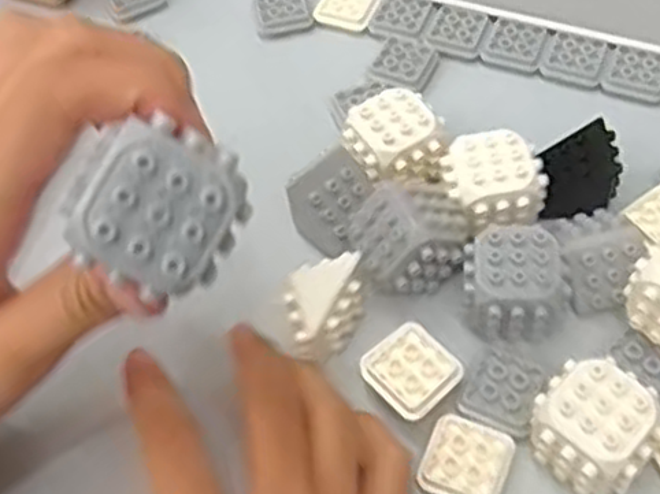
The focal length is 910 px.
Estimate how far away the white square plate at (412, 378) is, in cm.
31.8
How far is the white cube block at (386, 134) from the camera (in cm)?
37.1
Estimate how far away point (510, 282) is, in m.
0.315
